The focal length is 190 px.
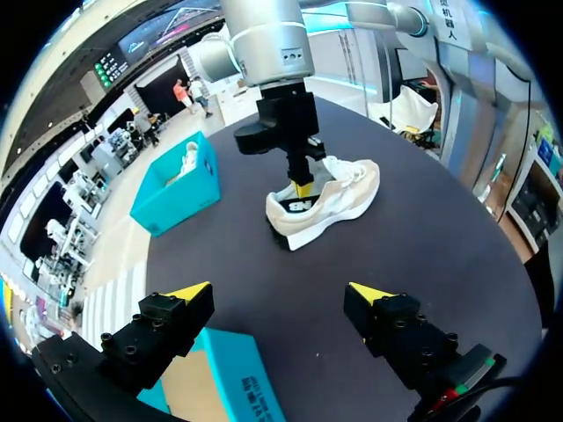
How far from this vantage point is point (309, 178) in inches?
11.50

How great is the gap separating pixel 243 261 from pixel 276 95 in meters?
0.336

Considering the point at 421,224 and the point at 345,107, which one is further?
the point at 345,107

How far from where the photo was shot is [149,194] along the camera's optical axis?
0.622m

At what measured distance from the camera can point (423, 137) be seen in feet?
3.633

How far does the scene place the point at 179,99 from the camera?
4882 mm

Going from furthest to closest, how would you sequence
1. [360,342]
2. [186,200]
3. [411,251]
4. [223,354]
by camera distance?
1. [186,200]
2. [411,251]
3. [360,342]
4. [223,354]

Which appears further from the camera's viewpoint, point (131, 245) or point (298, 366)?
point (131, 245)

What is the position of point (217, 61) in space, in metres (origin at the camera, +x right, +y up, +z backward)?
(-0.098, 0.243, -0.208)

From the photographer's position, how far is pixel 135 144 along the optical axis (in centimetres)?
496.4

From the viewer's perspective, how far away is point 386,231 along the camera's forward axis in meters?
0.340

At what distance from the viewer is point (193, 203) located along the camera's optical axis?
1.762ft

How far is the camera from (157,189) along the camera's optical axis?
2.304ft

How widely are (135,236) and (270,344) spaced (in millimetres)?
2796

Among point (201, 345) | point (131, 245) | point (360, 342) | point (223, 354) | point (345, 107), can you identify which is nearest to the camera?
point (223, 354)

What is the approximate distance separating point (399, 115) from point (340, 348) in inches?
68.39

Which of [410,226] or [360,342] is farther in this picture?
[410,226]

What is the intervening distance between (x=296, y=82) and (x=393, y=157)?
1.354 ft

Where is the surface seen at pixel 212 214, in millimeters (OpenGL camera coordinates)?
(-202, 2, -533)

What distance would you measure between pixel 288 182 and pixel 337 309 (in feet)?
1.160

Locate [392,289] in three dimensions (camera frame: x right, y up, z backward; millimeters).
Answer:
(202, -133, -270)

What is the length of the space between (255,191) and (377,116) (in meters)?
1.453

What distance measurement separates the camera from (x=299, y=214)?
1.074 ft
